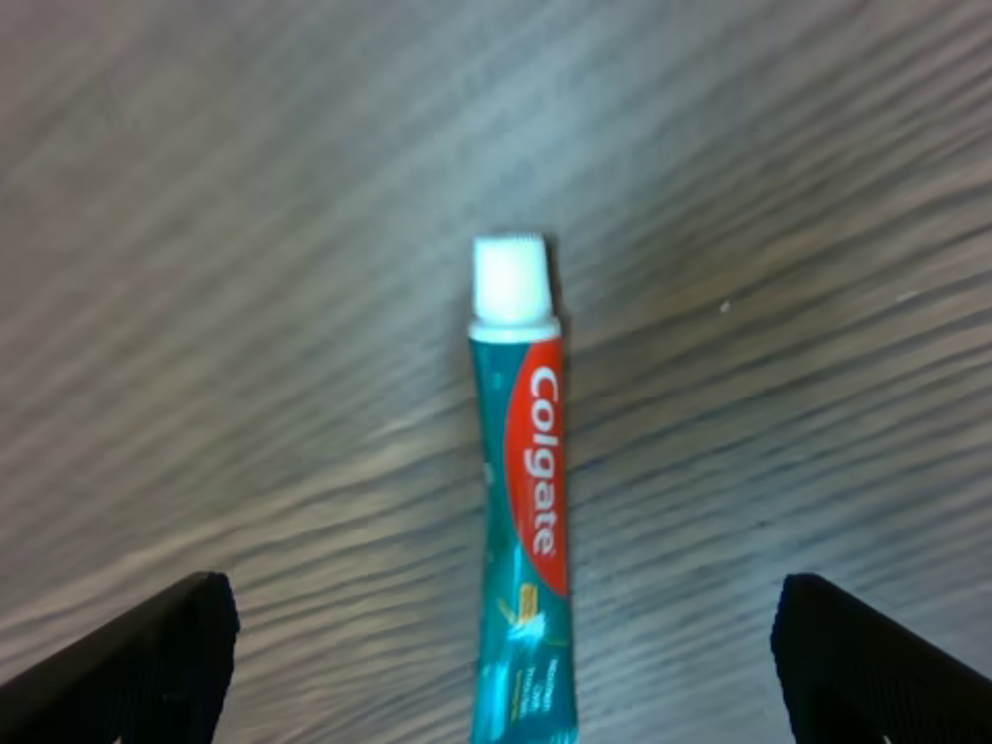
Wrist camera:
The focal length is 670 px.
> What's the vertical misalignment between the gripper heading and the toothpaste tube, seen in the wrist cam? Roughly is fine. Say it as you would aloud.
down by nine centimetres
